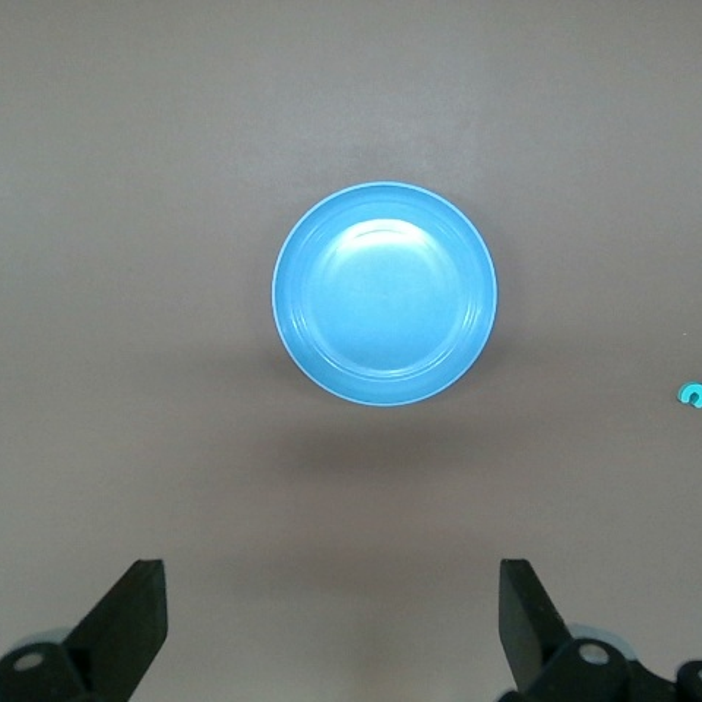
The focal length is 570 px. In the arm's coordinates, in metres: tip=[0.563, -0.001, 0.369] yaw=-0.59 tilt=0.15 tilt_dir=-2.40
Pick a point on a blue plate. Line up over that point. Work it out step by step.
Blue plate: pixel (383, 285)
Going straight down, the gripper lands at: (372, 332)
Offset right in the picture ≈ 0.011 m
Offset up in the picture ≈ 0.042 m
Picture right, in the arm's axes = (cos(yaw), sin(yaw)) = (cos(-0.59), sin(-0.59)) = (0.831, -0.556)
Picture up, in the arm's axes = (-sin(yaw), cos(yaw)) = (0.556, 0.831)
Move = offset right · picture right + offset up · picture up = 0.011 · (0.831, -0.556) + 0.042 · (0.556, 0.831) = (0.032, 0.029) m
Goal = tip + move = (0.563, -0.001) + (0.032, 0.029) = (0.595, 0.028) m
Distance to move = √(0.032² + 0.029²) = 0.043 m
Already lined up (within 0.02 m)? 0.043 ≥ 0.02, so no
